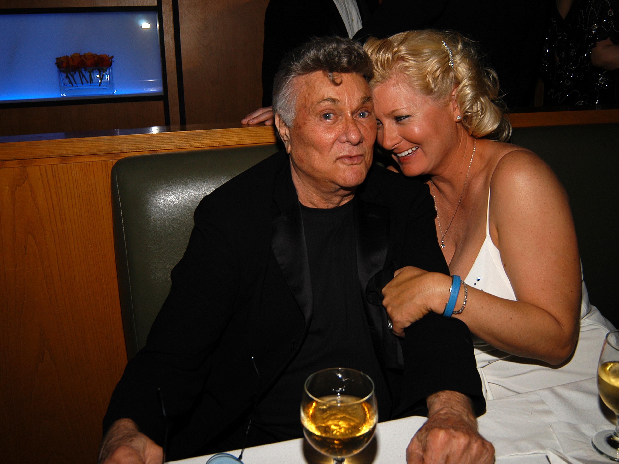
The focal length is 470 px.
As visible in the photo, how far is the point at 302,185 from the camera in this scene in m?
1.47

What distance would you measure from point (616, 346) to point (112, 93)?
13.7 feet

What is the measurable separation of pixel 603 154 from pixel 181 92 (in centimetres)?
330

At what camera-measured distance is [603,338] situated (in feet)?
4.55

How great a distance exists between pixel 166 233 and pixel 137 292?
7.9 inches

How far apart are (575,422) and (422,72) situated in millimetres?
1023

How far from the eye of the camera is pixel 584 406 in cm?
88

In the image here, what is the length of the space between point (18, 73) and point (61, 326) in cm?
313

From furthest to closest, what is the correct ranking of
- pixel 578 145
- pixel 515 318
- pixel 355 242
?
1. pixel 578 145
2. pixel 355 242
3. pixel 515 318

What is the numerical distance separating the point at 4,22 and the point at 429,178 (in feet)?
12.3

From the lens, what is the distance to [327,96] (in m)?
1.32

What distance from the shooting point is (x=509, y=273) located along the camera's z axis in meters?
1.33

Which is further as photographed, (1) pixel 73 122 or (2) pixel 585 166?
(1) pixel 73 122

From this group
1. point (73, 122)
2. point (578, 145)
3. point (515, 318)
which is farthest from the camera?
point (73, 122)

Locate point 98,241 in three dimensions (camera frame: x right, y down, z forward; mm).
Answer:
(-726, 32, 1643)

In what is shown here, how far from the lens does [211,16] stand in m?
3.99

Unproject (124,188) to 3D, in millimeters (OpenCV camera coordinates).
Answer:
(-566, -135, 1456)

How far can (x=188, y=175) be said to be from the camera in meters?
1.50

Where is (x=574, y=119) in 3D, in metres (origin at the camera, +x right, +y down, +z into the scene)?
(1.20, -0.51, 2.12)

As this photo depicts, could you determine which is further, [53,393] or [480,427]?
[53,393]

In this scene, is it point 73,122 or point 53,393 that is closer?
point 53,393

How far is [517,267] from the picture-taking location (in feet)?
4.23

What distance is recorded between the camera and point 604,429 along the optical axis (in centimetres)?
83
